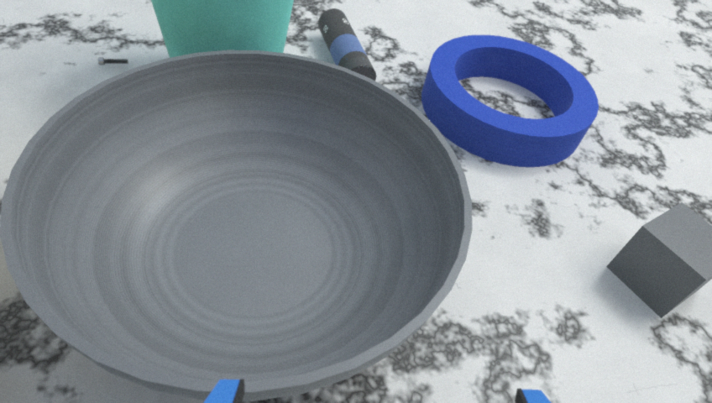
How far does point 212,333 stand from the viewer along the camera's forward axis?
19.8 cm

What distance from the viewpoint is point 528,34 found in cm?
41.2

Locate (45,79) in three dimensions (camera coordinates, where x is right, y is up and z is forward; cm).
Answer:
(-18.0, 7.1, 29.3)

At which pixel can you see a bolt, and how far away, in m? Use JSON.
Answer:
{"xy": [104, 61], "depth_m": 0.307}

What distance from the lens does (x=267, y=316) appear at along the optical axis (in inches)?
8.16

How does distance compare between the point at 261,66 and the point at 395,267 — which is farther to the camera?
the point at 261,66

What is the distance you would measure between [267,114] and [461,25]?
0.715 feet

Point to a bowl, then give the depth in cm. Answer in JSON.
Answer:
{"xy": [236, 223], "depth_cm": 23.7}

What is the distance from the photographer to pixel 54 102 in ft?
0.922

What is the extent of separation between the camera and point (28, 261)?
0.164m

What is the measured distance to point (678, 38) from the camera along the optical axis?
0.446 meters

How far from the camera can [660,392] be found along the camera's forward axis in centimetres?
21.3

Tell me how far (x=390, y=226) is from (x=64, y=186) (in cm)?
13.7

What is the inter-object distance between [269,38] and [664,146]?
263 millimetres

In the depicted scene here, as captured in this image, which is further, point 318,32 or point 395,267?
point 318,32

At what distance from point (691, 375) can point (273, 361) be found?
7.15 inches

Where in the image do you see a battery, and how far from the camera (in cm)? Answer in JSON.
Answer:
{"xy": [344, 43], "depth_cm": 32.6}

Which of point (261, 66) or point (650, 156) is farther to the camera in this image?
point (650, 156)

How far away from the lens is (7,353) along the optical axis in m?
0.187

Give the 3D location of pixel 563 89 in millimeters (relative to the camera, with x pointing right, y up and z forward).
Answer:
(135, 73, 329)

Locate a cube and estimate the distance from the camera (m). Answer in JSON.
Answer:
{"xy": [667, 259], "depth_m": 0.227}

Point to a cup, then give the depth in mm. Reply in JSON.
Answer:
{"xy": [222, 25], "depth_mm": 251}
